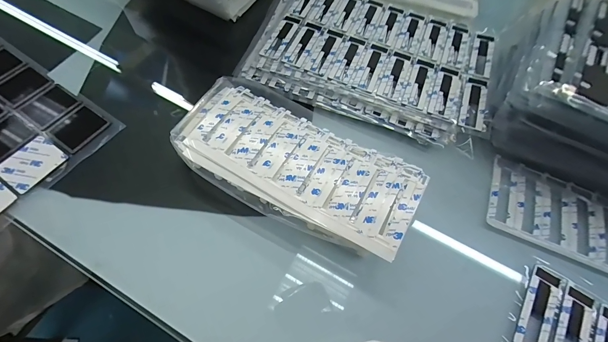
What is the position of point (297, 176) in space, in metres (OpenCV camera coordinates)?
(-0.006, 0.006, 0.294)

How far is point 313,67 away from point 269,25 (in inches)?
4.42

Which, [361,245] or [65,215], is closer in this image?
[361,245]

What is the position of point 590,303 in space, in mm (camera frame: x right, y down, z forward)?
(280, 130, 280)

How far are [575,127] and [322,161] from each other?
0.257 metres

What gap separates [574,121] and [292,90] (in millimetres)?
302

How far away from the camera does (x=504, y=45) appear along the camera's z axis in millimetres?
423

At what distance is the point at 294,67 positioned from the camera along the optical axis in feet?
1.228

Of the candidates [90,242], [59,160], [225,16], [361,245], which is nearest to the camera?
[361,245]

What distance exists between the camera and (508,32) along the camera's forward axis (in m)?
0.425

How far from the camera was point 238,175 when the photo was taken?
11.59 inches

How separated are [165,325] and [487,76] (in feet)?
1.562

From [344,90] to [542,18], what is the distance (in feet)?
0.946

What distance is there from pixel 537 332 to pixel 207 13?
1.844ft

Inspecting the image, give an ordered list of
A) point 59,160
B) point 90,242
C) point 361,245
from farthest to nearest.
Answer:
point 59,160
point 90,242
point 361,245

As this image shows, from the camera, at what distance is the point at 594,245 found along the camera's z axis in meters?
0.307

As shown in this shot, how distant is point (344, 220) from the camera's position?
10.72 inches

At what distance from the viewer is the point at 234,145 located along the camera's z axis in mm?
307

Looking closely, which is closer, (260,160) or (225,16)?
(260,160)

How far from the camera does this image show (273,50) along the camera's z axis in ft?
1.268

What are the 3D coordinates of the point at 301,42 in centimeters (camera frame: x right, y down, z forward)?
(-0.4, -17.7, 39.5)

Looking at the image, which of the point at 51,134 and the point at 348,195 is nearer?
the point at 348,195

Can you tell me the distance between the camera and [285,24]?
0.410 m
